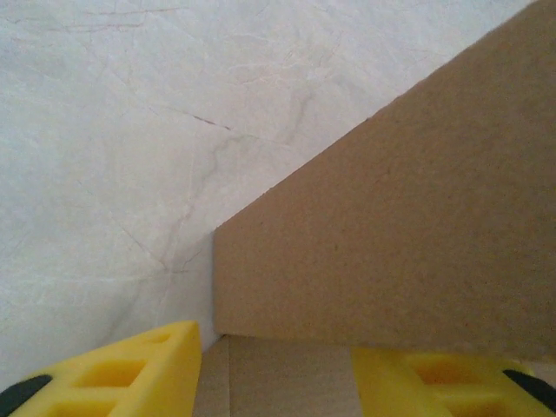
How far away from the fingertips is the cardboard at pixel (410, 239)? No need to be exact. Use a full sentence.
The gap from the gripper tips to the cardboard at pixel (410, 239) is around 5 centimetres.
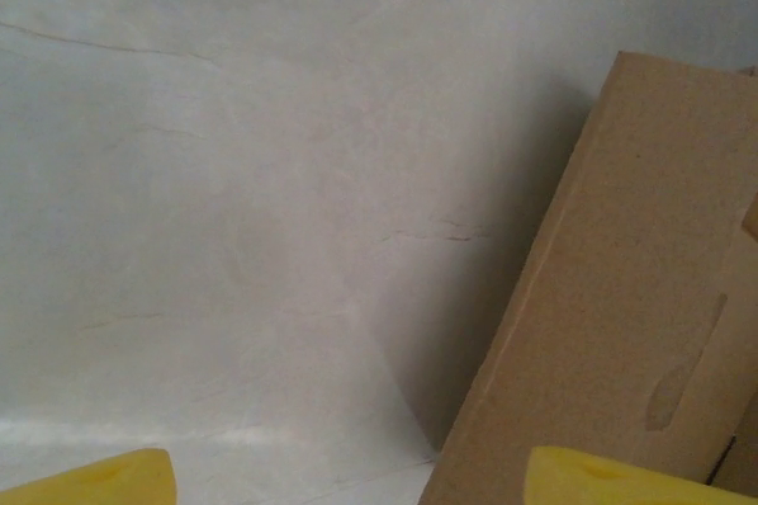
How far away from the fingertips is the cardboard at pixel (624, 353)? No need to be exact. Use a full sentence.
The gap from the gripper tips to the cardboard at pixel (624, 353) is around 8 centimetres.
